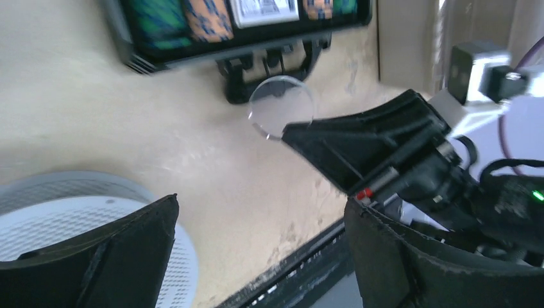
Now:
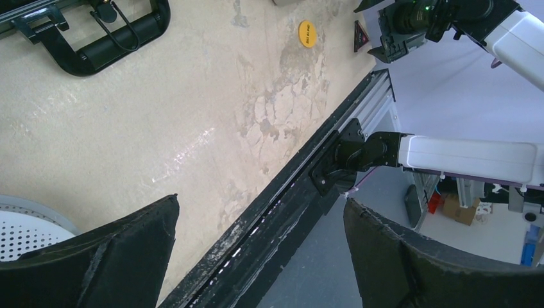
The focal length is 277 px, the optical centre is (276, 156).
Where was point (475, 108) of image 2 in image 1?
hidden
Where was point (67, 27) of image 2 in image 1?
[249, 68]
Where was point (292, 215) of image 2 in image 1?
[324, 268]
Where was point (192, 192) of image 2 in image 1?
[262, 224]
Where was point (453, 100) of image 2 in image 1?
hidden
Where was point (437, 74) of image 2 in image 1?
hidden
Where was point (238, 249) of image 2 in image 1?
[274, 286]
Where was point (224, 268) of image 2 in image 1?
[258, 301]
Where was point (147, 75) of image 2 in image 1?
[272, 114]
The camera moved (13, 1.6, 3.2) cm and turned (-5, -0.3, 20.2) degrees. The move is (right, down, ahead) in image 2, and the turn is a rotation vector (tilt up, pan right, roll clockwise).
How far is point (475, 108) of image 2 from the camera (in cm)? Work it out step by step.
In image 1: hidden, so can't triangulate
Depth by eye ≈ 66.0 cm
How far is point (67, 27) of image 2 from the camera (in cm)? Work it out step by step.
In image 1: (249, 68)
Lens distortion: small
Without the rotation = (249, 68) rotated by (5, 0.3, -20.2) degrees = (216, 56)
Shift in x = 216 - 67 = 149 px
Pixels from centre = 216 - 276 = -60 px
Depth = (focal length · move right - pixels from centre · move ahead) / shift = (277 · 13 - (-60) · 3.2) / 149 = (3601 - (-192)) / 149 = 3793 / 149 = 25.5 cm
